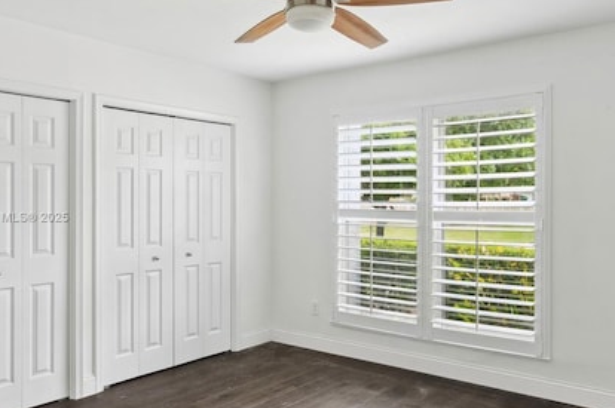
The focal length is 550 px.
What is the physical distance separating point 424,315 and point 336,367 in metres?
0.87

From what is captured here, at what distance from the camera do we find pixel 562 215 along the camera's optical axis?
368 cm

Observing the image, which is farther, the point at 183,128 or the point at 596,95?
the point at 183,128

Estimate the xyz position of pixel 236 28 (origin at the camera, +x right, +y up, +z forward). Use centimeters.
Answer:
(-47, 119, 381)

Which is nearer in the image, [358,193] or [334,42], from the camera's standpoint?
[334,42]

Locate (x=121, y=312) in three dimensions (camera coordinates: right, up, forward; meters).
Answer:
(-1.41, -0.83, 4.31)

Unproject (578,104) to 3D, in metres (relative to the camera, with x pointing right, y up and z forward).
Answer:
(1.85, 0.68, 3.62)

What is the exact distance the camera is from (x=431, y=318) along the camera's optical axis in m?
4.30

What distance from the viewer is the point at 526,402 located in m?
3.66

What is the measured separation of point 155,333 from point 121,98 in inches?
73.2

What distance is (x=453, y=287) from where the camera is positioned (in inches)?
164

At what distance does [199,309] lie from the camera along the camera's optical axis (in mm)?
4863

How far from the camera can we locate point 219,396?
395 cm

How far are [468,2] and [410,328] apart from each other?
2533 millimetres

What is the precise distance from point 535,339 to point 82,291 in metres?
3.23

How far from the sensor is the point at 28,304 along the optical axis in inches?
151

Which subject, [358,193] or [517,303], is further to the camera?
[358,193]

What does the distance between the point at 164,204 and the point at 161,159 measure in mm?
361

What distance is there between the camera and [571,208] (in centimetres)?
365

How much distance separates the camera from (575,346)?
361 cm

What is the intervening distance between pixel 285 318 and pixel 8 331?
7.89 ft
